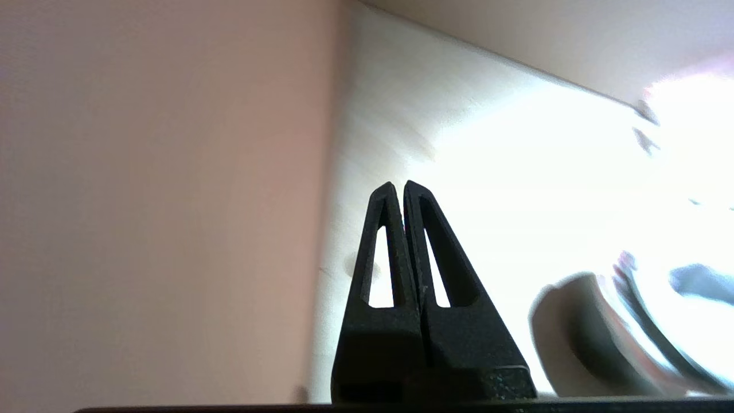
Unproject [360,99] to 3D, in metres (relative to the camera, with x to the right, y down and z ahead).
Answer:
(-0.019, -0.303, 1.008)

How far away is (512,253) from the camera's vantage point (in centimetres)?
76.1

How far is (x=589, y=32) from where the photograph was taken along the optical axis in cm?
86.0

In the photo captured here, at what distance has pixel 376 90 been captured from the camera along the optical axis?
1.019 metres

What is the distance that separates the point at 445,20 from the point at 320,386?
101.2cm

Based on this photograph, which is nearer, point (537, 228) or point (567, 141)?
point (537, 228)

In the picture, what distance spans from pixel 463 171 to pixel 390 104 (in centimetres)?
28.0

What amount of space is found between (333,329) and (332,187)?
31.4 cm

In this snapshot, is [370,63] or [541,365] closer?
[541,365]

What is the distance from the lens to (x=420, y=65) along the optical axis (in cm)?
104.9

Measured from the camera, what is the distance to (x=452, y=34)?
1096 millimetres

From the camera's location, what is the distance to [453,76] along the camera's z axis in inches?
40.00

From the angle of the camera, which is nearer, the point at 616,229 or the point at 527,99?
the point at 616,229

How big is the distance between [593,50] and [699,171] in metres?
0.358

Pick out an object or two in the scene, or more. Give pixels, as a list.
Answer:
- grey bin [579,338]

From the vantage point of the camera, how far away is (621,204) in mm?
785

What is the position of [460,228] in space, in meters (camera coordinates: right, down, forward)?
(0.200, 0.035, 0.801)

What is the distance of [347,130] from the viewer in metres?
0.960
